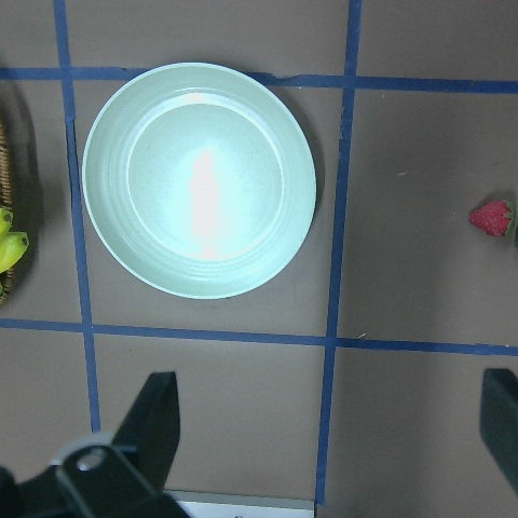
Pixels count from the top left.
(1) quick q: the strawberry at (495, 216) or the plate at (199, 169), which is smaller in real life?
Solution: strawberry
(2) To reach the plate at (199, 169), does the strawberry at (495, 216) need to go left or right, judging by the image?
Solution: left
